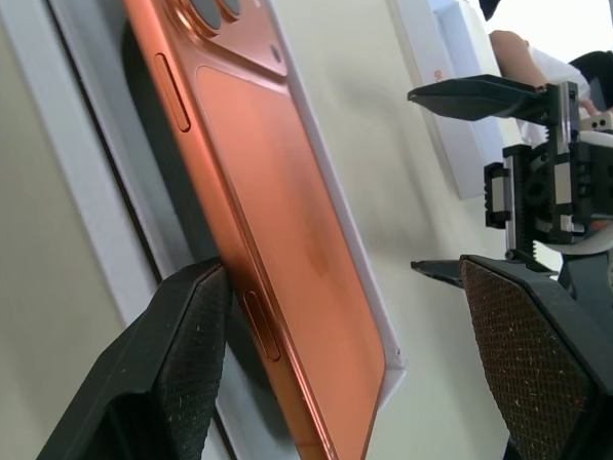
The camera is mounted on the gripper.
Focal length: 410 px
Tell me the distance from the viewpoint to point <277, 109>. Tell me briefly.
Looks like 14.5 cm.

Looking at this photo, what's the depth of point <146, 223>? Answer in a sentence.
It's roughly 11.1 cm from the lens.

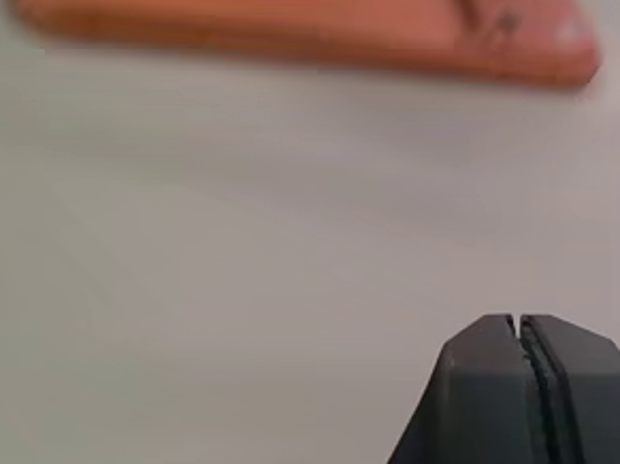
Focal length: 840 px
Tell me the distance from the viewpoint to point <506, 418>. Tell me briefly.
Looks like 6.9 cm.

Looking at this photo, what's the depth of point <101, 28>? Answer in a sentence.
It's roughly 20.8 cm from the lens.

